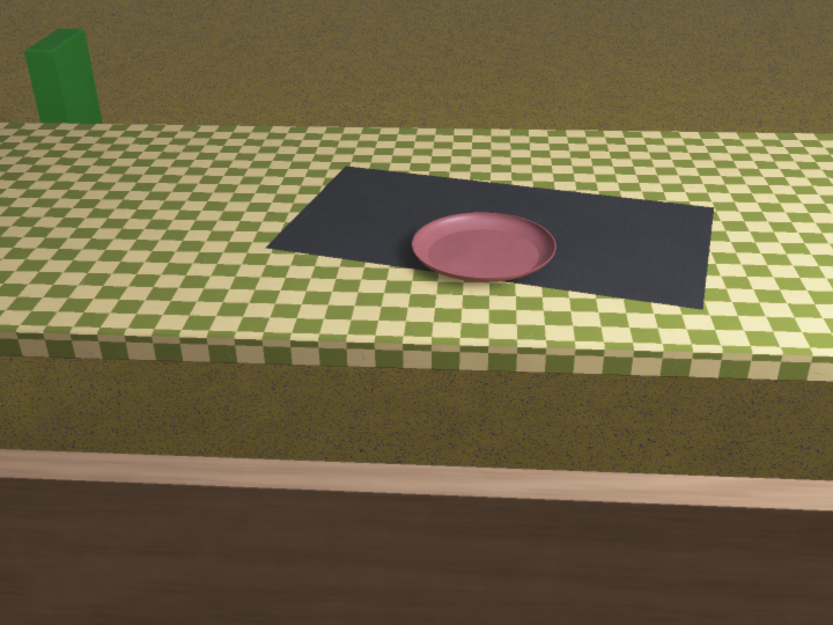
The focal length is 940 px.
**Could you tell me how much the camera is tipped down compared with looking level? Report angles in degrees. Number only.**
31

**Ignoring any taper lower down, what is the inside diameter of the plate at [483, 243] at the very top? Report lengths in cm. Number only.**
14.3

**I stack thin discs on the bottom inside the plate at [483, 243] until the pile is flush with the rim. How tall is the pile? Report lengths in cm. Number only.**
1.2

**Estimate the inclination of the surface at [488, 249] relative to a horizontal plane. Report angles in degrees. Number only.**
0

